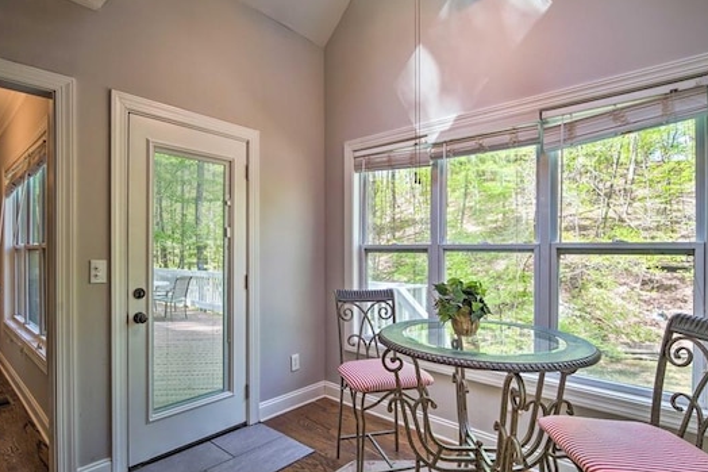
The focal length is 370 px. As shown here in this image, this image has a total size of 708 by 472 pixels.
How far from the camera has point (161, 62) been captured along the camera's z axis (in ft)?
7.49

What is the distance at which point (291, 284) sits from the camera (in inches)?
120

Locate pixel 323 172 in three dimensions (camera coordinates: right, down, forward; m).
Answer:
(-0.29, -0.56, 3.36)

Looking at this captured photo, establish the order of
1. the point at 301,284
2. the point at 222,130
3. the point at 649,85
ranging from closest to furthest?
the point at 649,85 → the point at 222,130 → the point at 301,284

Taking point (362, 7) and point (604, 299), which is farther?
point (362, 7)

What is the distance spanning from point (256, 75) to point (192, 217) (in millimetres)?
1197

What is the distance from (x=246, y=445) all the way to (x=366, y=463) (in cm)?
81

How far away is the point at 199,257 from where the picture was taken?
8.11 feet

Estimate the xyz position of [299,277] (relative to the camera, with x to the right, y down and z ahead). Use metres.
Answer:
(-0.47, 0.36, 3.11)

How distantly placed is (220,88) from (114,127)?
81cm

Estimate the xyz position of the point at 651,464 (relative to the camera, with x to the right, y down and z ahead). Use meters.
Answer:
(0.95, 0.74, 1.24)

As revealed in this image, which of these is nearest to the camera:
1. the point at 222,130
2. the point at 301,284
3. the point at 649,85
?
the point at 649,85

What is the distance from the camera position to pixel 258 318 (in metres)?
2.76

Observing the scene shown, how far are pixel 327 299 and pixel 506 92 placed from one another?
207cm

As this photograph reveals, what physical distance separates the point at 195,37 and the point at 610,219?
2.75 meters

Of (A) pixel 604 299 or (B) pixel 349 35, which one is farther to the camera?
(B) pixel 349 35

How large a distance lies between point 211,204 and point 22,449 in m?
2.02

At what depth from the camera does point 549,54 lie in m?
2.29

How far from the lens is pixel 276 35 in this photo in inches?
118

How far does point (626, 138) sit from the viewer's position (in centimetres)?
212

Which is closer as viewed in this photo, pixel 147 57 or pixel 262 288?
pixel 147 57

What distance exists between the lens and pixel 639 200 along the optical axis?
6.84ft

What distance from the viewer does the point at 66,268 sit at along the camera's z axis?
1834 mm
